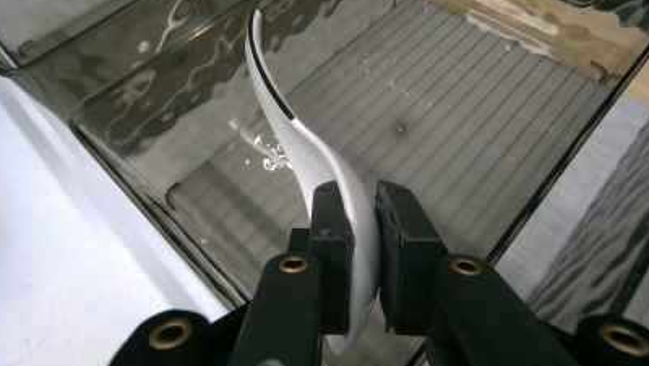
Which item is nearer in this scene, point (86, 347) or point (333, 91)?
point (86, 347)

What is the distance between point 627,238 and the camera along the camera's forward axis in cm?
11.8

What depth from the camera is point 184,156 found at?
0.200m

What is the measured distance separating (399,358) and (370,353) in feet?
0.043

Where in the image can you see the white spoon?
(305,151)

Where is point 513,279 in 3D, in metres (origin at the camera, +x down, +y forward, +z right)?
(0.047, 0.171, 0.092)

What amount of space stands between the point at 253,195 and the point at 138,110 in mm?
73

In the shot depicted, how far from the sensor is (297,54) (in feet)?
0.727

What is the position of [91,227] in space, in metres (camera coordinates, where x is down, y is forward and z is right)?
(0.026, 0.201, -0.133)

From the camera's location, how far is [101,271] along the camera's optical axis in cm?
18.8

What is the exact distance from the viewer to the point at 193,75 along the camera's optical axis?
171mm

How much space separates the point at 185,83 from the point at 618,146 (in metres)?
0.239

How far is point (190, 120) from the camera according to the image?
0.187 metres

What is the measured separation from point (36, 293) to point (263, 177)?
134 mm

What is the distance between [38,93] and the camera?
6.40 inches

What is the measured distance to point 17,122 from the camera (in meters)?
0.242

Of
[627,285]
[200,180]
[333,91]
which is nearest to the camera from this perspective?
[627,285]

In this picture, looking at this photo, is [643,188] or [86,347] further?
[86,347]
